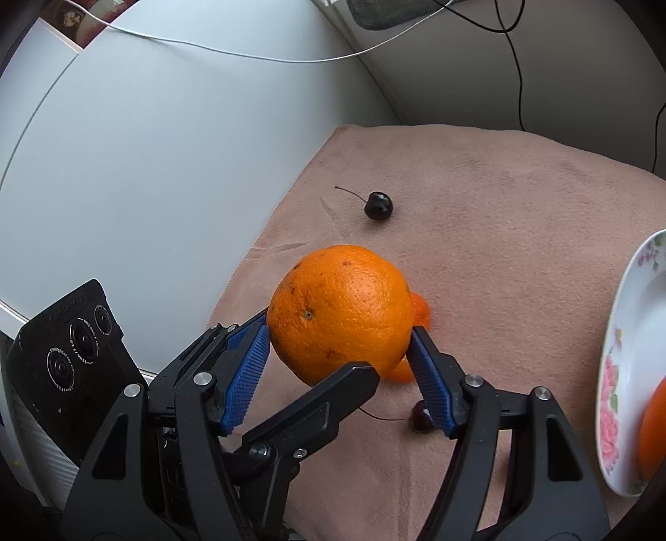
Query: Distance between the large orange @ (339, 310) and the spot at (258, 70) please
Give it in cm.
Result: About 33.7 cm.
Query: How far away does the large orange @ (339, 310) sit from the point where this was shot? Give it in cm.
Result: About 10.3 cm.
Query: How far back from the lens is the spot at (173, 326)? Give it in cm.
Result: About 29.3 cm.
